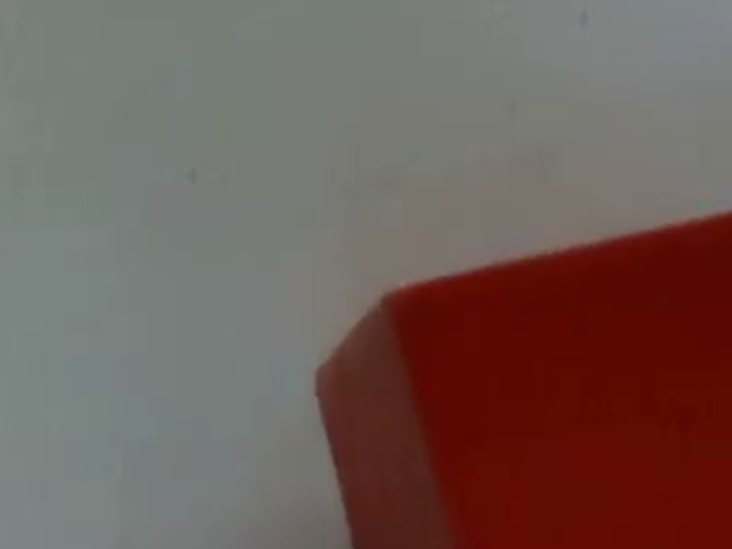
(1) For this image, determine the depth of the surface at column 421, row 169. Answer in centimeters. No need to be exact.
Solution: Close to 19cm.
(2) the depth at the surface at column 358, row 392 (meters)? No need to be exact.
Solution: 0.16m, roughly.
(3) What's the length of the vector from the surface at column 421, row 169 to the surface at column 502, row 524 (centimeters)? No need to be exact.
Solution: Around 7cm, point to point.
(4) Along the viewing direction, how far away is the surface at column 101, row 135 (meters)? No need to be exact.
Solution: Somewhere near 0.19m.
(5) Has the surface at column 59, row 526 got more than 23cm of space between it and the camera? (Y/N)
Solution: N
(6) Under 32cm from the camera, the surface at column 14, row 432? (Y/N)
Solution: Y
